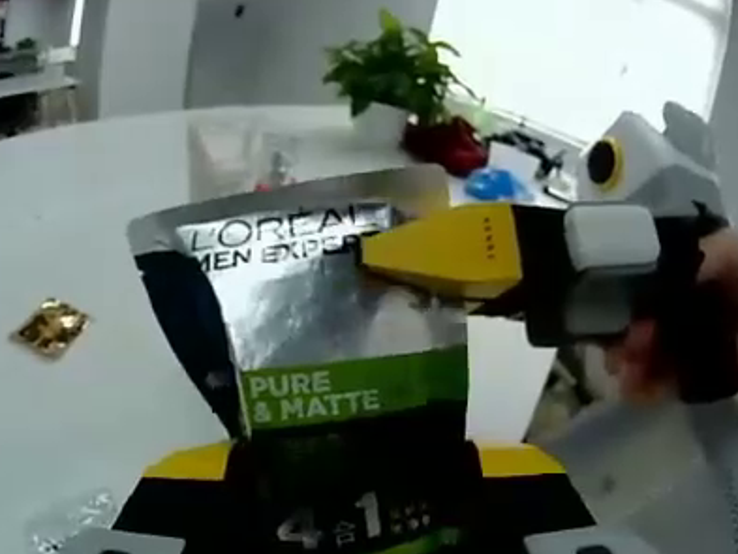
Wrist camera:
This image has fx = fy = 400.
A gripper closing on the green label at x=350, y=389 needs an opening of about 1.7 cm.
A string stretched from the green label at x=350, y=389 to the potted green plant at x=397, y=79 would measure 88.6 cm.
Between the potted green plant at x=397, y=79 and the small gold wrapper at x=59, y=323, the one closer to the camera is the small gold wrapper.
